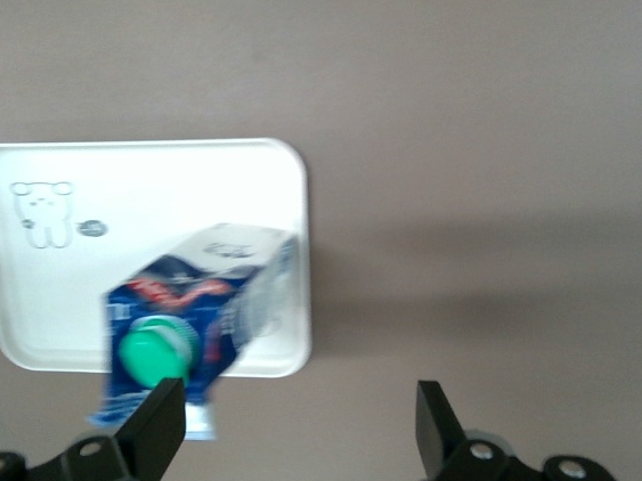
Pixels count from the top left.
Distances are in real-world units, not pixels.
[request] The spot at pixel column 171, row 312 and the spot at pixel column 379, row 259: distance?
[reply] 21.3 cm
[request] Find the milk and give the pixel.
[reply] column 194, row 314
